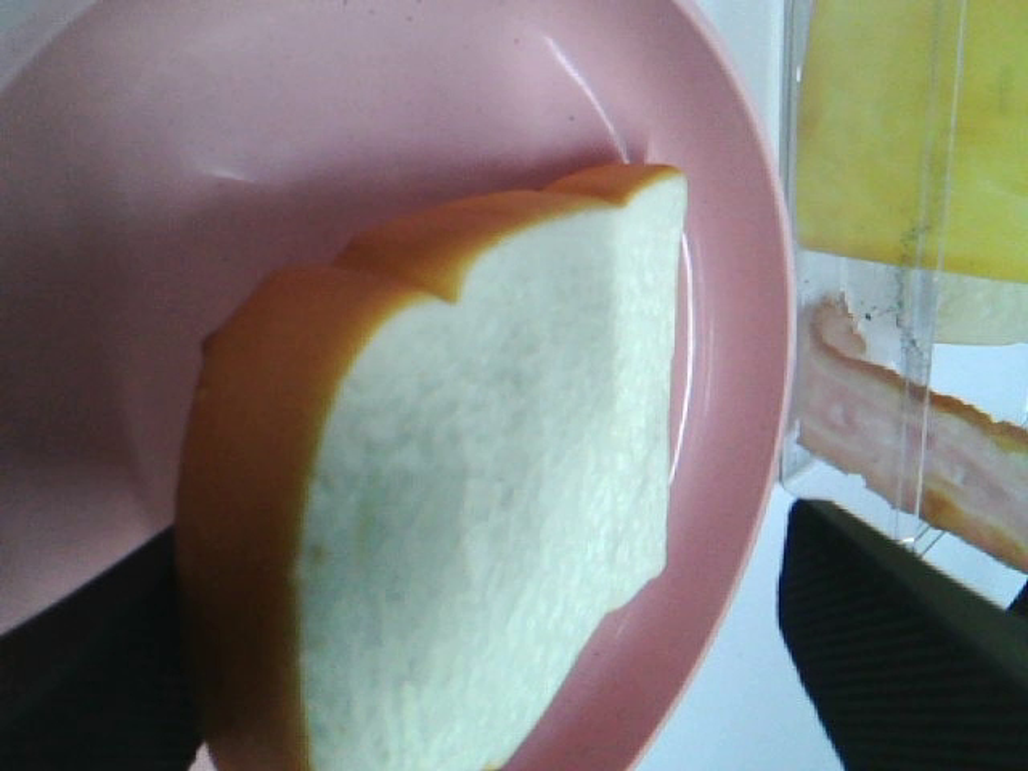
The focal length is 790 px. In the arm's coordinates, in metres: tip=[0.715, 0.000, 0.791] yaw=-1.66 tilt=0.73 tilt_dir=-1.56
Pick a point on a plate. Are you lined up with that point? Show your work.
Plate: pixel (195, 145)
Going straight down, the gripper lands at: (332, 449)
Error right in the image ≈ -0.022 m
Error up in the image ≈ 0.058 m
Image right, in the arm's axes = (cos(yaw), sin(yaw)) = (cos(-1.66), sin(-1.66)) = (-0.089, -0.996)
Image up, in the arm's axes = (-sin(yaw), cos(yaw)) = (0.996, -0.089)
Move = error right · image right + error up · image up = -0.022 · (-0.089, -0.996) + 0.058 · (0.996, -0.089) = (0.060, 0.017) m
Target = tip + move = (0.715, 0.000) + (0.060, 0.017) = (0.775, 0.017) m
Length of the move = √(0.060² + 0.017²) = 0.062 m
Lined up (within 0.02 m)? 0.062 ≥ 0.02, so no
